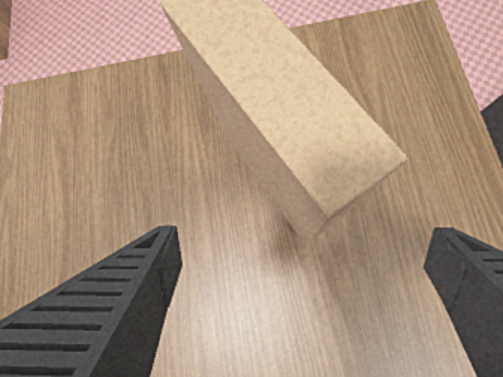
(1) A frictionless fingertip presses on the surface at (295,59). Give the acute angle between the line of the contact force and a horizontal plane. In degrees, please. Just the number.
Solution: 90
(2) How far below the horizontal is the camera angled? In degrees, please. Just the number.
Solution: 76
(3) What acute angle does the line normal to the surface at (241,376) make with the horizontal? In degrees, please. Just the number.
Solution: 90
